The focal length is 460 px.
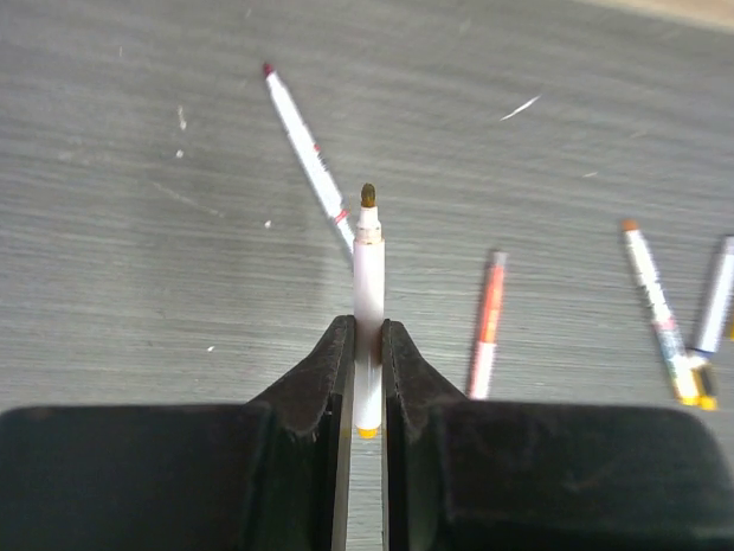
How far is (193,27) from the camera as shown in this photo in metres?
0.229

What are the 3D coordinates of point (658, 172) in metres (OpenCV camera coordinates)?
(0.187, -0.066, 0.292)

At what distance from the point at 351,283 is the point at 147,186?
4.56 inches

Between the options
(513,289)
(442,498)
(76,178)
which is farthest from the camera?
(513,289)

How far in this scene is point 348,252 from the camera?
0.257 metres

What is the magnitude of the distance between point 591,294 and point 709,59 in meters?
0.167

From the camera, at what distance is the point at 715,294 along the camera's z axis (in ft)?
0.999

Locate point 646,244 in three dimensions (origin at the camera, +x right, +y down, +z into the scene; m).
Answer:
(0.181, -0.020, 0.296)

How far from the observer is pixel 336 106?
9.72 inches

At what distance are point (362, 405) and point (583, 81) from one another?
23.9 centimetres

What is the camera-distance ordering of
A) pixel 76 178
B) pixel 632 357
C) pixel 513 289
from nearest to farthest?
pixel 76 178 → pixel 513 289 → pixel 632 357

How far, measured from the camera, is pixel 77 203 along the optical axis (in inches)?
8.94

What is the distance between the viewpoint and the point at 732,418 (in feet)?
1.073

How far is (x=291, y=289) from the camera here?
0.253 metres

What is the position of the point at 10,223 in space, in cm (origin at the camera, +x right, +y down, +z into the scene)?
(-17.2, -2.5, 22.2)

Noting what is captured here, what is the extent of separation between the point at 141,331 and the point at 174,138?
0.329 feet

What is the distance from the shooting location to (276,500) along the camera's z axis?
0.044m

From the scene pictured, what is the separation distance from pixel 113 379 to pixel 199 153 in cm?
12.5

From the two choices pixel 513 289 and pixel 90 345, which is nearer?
pixel 90 345

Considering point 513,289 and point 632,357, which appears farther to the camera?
point 632,357

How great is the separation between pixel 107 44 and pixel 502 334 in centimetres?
26.2

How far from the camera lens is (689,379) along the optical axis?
303 mm

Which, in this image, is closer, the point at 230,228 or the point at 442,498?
the point at 442,498
